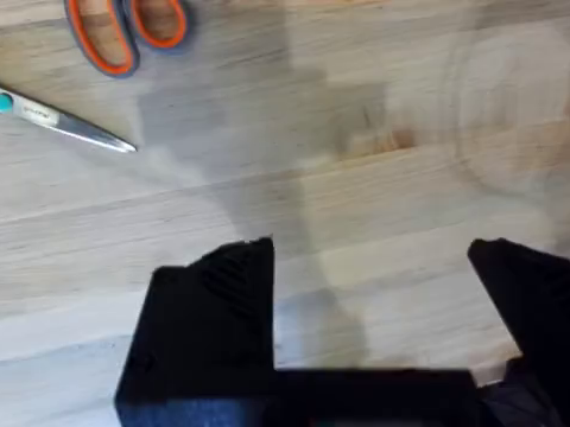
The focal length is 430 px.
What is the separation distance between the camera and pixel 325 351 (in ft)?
1.590

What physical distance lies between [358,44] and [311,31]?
3.9 centimetres

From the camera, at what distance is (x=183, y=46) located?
0.310m

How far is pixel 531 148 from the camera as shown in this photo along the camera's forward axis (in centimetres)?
41.8

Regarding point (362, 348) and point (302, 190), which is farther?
point (362, 348)

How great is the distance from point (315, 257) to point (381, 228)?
0.232ft

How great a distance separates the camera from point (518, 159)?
1.382 feet

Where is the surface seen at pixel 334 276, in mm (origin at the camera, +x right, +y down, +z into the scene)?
(50, 64, 438)

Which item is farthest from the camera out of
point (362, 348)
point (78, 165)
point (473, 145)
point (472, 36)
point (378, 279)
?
point (362, 348)

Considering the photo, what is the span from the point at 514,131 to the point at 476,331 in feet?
0.821

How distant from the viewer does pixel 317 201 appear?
393 mm

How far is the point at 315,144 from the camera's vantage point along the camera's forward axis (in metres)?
0.367

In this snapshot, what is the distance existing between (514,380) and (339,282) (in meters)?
0.299

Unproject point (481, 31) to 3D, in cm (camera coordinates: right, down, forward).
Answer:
(15.8, -14.7, 35.4)

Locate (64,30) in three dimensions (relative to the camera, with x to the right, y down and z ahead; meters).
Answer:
(-0.148, -0.123, 0.289)

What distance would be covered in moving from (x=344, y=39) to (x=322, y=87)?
0.038 m

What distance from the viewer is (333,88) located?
34.9 centimetres

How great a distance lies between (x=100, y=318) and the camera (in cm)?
39.9

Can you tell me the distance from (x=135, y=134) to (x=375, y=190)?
0.703ft

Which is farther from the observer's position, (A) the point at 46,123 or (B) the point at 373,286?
(B) the point at 373,286

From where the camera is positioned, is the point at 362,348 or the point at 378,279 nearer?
the point at 378,279

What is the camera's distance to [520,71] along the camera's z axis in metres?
0.379

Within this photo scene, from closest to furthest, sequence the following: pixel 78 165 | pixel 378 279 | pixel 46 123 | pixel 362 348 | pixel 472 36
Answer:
pixel 46 123
pixel 78 165
pixel 472 36
pixel 378 279
pixel 362 348
